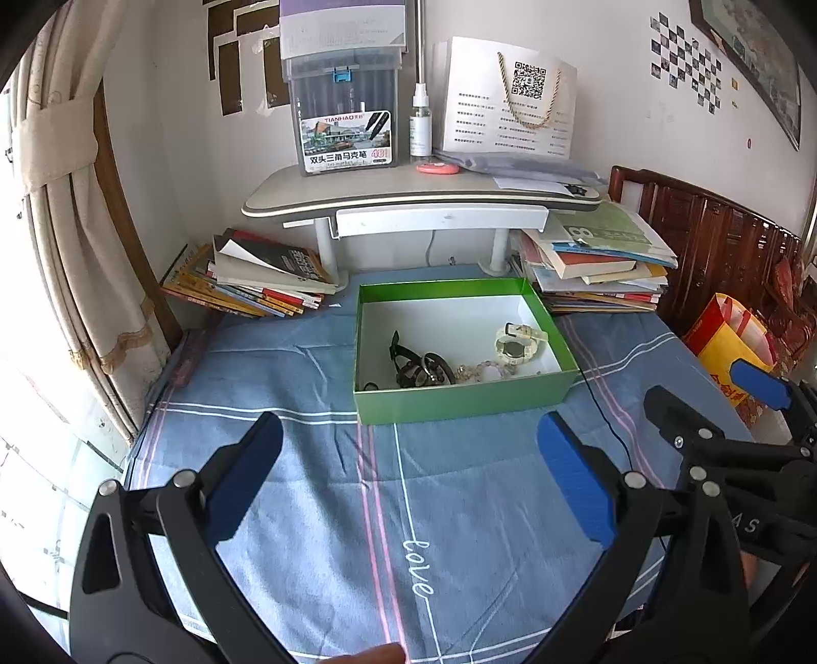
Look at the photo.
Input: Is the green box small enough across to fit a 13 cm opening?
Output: No
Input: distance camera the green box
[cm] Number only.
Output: 52.4
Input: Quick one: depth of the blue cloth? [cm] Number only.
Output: 27.4
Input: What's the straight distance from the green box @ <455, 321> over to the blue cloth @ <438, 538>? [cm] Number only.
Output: 34.3
